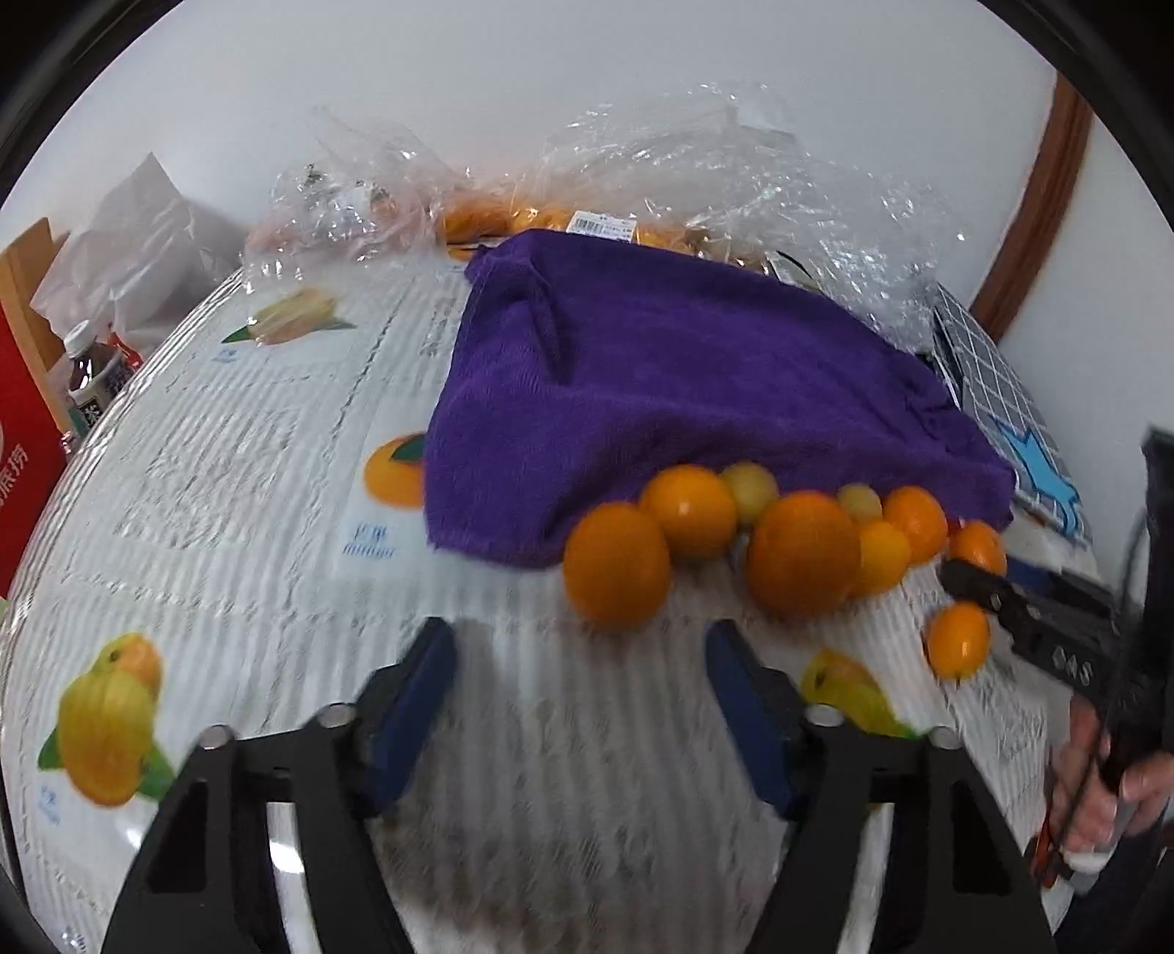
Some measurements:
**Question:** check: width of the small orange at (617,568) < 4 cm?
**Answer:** Yes

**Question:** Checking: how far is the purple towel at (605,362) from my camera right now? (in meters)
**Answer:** 0.225 m.

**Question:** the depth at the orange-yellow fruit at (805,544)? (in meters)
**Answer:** I'd estimate 0.128 m.

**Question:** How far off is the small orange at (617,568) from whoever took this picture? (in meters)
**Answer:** Looks like 0.119 m.

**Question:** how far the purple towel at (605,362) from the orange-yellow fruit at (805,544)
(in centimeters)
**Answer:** The distance is about 14.2 cm.

